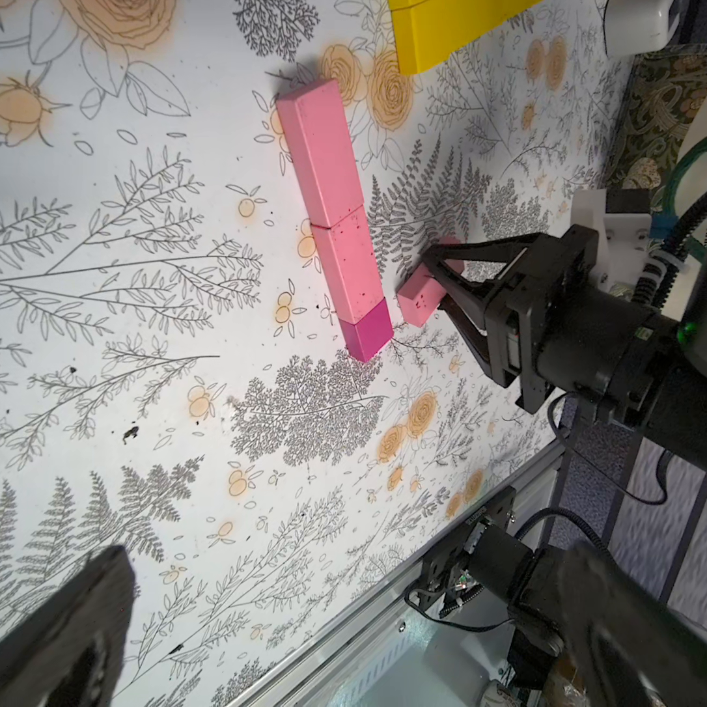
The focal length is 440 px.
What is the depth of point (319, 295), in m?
0.254
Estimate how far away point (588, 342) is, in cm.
22.4
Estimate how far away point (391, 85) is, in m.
0.249
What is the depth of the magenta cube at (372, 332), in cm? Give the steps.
True span ≈ 3.2 cm
Edge pixels: (346, 345), (391, 323)
Span in pixels = sqrt((391 - 346)^2 + (345 - 323)^2) = 50 px
Distance from the camera = focal length * true span / span in pixels = 440 * 3.2 / 50 = 28.2 cm
